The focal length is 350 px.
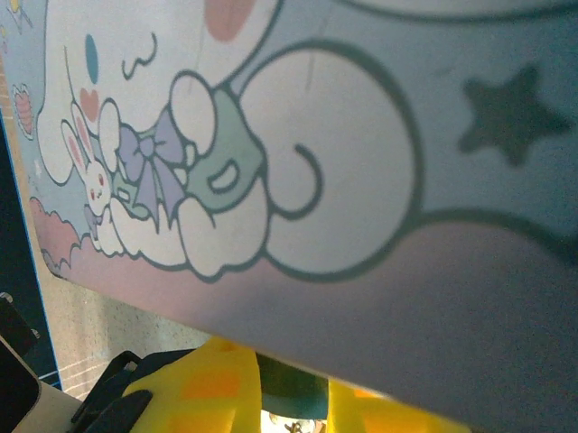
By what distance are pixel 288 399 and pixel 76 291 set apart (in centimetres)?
37.3

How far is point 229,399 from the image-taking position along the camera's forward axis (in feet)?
0.203

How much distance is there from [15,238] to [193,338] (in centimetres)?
53.4

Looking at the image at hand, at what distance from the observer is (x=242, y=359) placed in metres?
0.075

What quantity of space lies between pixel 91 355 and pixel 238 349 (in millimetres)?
377

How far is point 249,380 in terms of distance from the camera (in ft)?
0.222

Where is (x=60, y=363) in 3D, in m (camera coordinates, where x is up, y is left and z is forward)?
(-0.207, 0.333, 0.506)

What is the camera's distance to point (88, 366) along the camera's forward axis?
395mm

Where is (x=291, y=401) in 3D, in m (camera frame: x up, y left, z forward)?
(-0.046, 0.000, 0.089)

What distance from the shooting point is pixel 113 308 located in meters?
0.302

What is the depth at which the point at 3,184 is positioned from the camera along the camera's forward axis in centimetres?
56.9

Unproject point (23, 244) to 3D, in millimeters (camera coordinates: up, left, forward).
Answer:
(-39, 441, 577)

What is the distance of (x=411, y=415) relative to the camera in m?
0.059

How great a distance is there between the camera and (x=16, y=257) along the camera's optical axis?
0.569 metres

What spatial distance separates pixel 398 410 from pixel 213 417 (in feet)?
0.102

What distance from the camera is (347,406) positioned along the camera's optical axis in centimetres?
5.9
